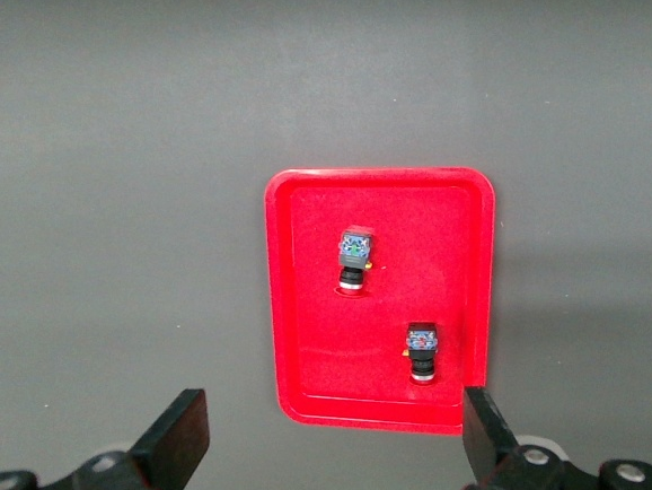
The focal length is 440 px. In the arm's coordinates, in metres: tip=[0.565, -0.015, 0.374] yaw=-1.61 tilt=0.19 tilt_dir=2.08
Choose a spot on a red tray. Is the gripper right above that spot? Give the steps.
Red tray: at (342, 367)
Going straight down, the gripper lands at: (405, 244)
Gap right in the image ≈ -0.085 m
Gap up in the image ≈ -0.165 m
Image right, in the arm's axes = (cos(yaw), sin(yaw)) = (cos(-1.61), sin(-1.61)) = (-0.039, -0.999)
Image up, in the arm's axes = (-sin(yaw), cos(yaw)) = (0.999, -0.039)
Move = gap right × image right + gap up × image up = -0.085 × (-0.039, -0.999) + (-0.165) × (0.999, -0.039) = (-0.162, 0.091) m
Target = tip + move = (0.565, -0.015) + (-0.162, 0.091) = (0.403, 0.076) m
Length of the move = √((-0.162)² + 0.091²) = 0.186 m
Lined up (within 0.02 m)? 0.186 ≥ 0.02, so no
